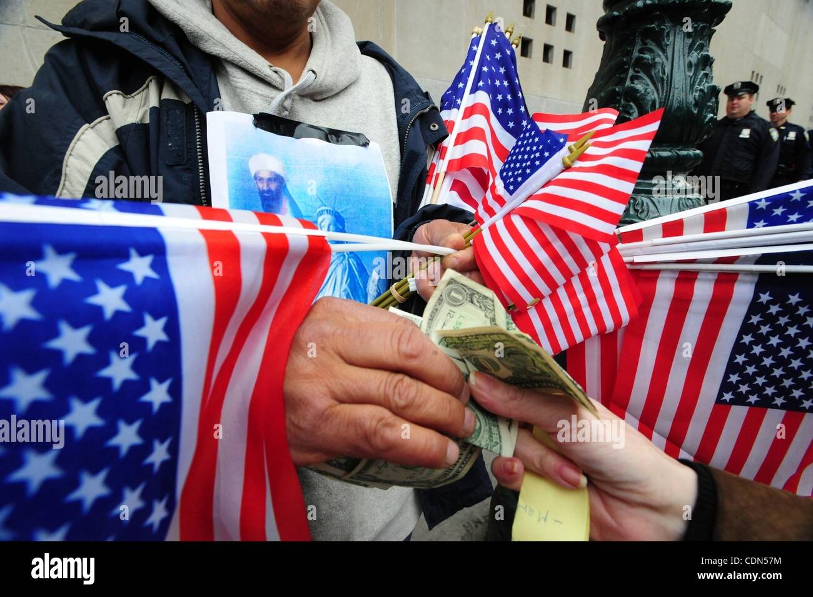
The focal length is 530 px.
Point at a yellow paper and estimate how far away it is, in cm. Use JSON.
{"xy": [550, 508], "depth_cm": 34.0}
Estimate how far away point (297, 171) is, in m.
0.427
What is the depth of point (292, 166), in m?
0.426
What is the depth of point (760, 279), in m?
0.445
